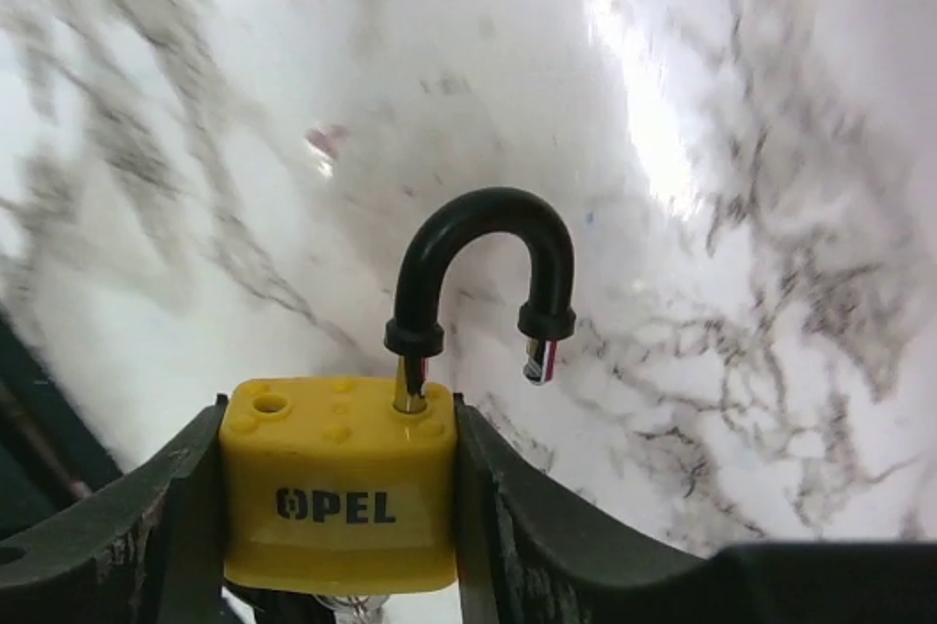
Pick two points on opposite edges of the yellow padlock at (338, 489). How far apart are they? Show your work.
True span ≈ 4.0 cm
Endpoints: (338, 377), (338, 594)
Span in the image = 594 - 377 = 217 px
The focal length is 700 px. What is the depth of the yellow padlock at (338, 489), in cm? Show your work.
Depth = focal length * true span / span in the image = 700 * 4.0 / 217 = 12.9 cm
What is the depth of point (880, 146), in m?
0.149
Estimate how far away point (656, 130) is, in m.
0.153
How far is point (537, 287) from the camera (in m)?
0.125
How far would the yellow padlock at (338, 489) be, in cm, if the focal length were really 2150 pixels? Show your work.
Depth = focal length * true span / span in the image = 2150 * 4.0 / 217 = 39.6 cm
